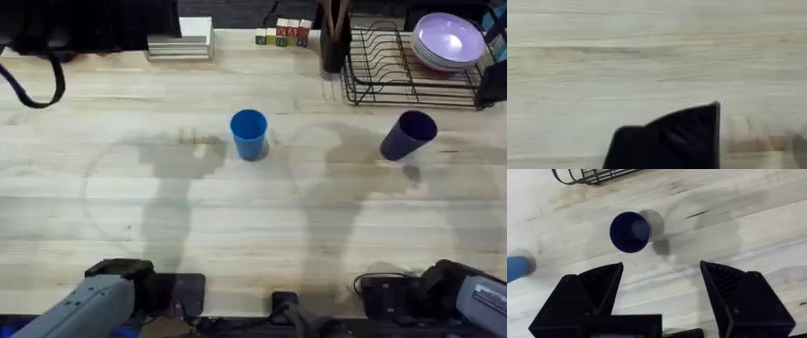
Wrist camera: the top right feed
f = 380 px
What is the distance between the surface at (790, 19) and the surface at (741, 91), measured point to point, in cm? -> 12.4 cm.
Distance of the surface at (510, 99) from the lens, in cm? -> 50.6 cm.
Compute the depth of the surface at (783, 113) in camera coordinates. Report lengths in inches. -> 18.7 in.
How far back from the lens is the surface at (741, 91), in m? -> 0.487 m.
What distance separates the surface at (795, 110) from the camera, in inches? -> 18.7 in.
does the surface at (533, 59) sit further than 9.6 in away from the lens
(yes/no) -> Yes.
